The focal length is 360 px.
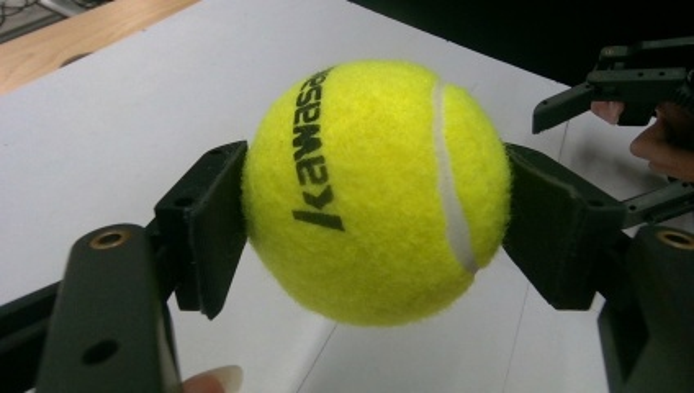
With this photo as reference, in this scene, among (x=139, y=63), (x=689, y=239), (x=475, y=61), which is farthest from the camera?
(x=475, y=61)

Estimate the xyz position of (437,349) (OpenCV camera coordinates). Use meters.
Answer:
(0.050, 0.084, 0.192)

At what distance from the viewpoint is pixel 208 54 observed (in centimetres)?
33.0

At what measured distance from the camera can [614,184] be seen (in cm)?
29.4

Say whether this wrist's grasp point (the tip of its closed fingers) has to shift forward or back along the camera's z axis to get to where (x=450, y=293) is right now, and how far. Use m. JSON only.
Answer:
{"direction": "back", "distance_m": 0.031}

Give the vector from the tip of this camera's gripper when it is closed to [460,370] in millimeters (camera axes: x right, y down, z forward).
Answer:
(51, 86, 74)

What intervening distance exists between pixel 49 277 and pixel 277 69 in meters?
0.235

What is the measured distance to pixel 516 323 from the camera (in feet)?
0.681

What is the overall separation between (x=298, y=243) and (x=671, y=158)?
30.2 cm

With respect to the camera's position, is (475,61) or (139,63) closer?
(139,63)

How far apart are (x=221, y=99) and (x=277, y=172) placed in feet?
0.795

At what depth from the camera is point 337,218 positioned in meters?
0.076

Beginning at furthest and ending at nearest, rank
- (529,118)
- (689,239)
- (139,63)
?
(529,118)
(139,63)
(689,239)

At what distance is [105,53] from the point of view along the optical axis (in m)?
0.314

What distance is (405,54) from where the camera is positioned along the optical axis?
371 mm

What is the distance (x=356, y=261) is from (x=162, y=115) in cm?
25.6

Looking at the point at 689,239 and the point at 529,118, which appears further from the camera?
the point at 529,118

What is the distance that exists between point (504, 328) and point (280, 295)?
5.15 inches

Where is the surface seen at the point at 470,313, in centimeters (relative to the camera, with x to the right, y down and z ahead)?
(7.4, 6.9, 20.7)

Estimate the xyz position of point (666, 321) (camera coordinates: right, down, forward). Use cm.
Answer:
(5.0, 2.0, 5.5)

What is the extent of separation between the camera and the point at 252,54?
0.339m

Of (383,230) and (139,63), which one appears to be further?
(139,63)

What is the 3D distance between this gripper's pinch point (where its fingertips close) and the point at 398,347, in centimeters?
10.8

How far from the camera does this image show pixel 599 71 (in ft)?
0.780

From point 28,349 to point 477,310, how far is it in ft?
0.665

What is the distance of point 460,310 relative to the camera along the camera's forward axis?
0.681 ft

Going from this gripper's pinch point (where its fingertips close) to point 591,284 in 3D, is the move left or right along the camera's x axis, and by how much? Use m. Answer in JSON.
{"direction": "right", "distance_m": 0.046}
